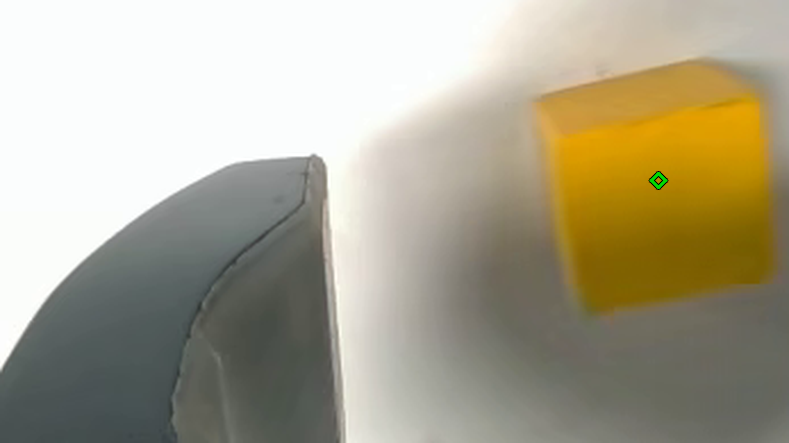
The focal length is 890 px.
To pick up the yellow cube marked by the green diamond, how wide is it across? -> 4.4 cm
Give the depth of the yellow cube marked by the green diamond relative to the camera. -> 17.9 cm
